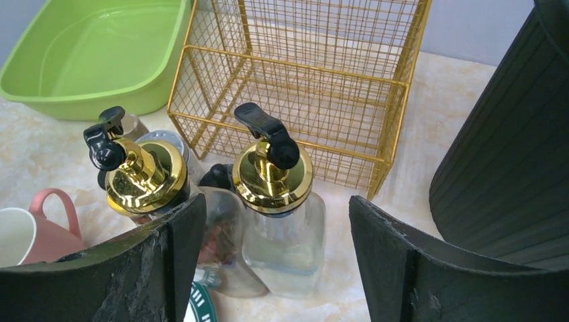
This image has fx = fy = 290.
the gold pourer at (271, 174) separation from fingertips (centimetres): 3.8
the basket at (313, 58) side relative to gripper (left/right): right
the pink mug at (36, 241) depth along approach from the jaw tips (centimetres): 4.5
forward reach from the fingertips to the basket at (313, 58) (centimetres): 41.1
the pink mug at (36, 241) sideways distance from gripper (centimetres): left by 24.4
